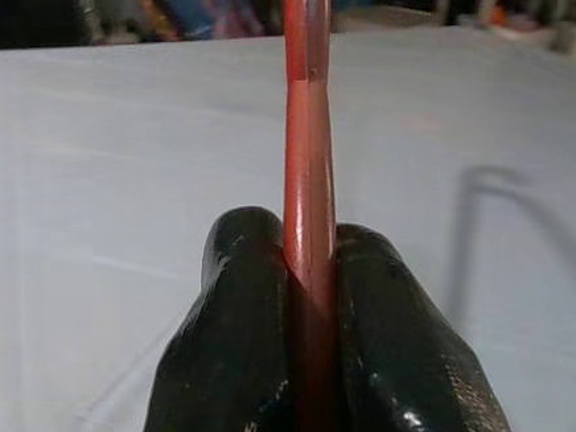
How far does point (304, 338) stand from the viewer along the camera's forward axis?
0.242ft

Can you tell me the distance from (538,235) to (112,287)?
0.871ft

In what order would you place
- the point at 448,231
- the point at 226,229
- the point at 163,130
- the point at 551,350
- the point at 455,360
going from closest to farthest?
1. the point at 455,360
2. the point at 226,229
3. the point at 551,350
4. the point at 448,231
5. the point at 163,130

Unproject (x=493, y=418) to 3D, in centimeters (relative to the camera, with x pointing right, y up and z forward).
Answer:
(2.3, -2.3, 6.1)

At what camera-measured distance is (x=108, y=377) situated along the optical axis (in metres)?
0.229

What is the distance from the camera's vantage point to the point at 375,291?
70mm

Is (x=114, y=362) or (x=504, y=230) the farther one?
(x=504, y=230)

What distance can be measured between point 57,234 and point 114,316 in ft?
0.284

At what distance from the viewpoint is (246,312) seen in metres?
0.065

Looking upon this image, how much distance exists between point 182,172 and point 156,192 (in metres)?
0.036

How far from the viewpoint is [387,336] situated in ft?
0.210

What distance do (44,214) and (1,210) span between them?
2.9 cm

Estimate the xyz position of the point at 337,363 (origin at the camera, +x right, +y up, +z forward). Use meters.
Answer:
(0.007, -0.020, 0.073)

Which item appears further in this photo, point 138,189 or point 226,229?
point 138,189

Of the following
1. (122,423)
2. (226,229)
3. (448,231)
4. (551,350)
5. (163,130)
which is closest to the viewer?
(226,229)

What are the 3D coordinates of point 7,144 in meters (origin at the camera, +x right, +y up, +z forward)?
(-0.226, 0.058, 0.421)

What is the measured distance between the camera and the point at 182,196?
36.7cm

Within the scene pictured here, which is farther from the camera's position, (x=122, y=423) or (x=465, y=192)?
(x=465, y=192)

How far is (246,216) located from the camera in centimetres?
9.2

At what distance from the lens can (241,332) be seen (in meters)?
0.063

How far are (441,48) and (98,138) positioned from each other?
2.175 feet

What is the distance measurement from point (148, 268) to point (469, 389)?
0.254 meters

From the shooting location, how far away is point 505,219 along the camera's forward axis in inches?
14.49
